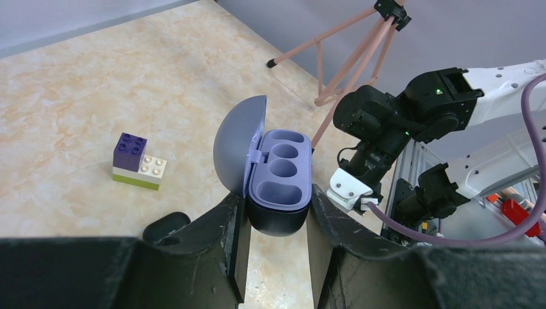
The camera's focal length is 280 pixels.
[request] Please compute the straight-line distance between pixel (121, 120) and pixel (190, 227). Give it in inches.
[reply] I'd say 17.6in.
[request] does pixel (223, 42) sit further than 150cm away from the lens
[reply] no
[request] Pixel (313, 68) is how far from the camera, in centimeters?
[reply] About 81.6cm.
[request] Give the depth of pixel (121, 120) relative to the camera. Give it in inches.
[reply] Approximately 18.1in.
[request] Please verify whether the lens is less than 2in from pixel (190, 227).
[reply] no
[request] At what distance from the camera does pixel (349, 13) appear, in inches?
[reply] About 28.6in from the camera.
